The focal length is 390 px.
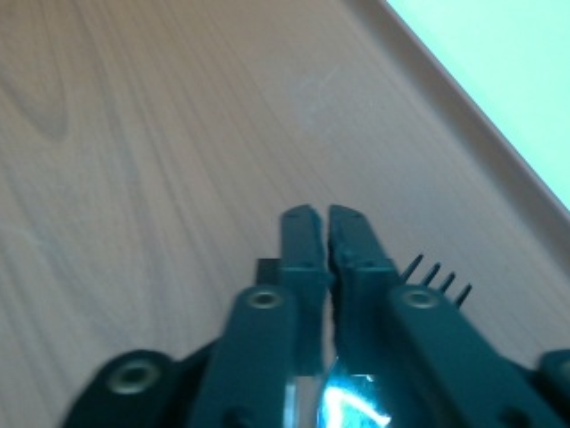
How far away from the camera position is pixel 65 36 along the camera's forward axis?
0.179 m

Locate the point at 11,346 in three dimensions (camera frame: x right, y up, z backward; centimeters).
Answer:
(-9.3, -4.5, -13.1)

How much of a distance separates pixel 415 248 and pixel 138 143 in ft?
0.385

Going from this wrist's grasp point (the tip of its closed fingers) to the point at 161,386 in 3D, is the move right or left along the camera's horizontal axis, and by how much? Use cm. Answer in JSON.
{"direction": "left", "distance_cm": 2.6}

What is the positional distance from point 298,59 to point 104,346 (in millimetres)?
139

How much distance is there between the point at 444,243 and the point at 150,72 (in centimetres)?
14.3

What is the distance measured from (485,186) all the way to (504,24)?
8.9 cm

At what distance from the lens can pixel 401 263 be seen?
0.140m

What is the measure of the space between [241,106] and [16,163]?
0.309ft

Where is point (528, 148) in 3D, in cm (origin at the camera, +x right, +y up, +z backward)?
(10.0, 2.7, -15.8)

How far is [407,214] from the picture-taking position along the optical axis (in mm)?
146

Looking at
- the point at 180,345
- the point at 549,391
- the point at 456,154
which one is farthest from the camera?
the point at 456,154

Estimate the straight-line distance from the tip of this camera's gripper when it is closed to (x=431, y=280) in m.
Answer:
0.053

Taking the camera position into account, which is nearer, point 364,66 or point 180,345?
point 180,345

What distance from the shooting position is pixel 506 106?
165 millimetres

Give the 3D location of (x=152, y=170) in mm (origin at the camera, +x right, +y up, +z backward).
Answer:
(-53, 17, -155)

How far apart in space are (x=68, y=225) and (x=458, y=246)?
0.146 meters

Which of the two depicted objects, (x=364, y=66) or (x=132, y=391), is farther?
(x=364, y=66)

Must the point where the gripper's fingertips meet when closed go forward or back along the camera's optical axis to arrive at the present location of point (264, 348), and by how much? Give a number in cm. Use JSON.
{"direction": "back", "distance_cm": 5.7}

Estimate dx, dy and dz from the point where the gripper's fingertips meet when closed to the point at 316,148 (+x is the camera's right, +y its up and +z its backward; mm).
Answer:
(3, 33, -45)

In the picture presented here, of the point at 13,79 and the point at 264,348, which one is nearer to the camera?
the point at 264,348

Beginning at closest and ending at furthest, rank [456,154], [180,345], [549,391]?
[549,391]
[180,345]
[456,154]

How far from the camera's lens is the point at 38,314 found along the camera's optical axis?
0.135m

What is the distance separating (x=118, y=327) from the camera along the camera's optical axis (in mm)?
134

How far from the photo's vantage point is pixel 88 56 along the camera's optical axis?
17.5 centimetres

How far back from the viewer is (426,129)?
15.9 centimetres

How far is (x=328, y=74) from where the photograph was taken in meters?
0.169
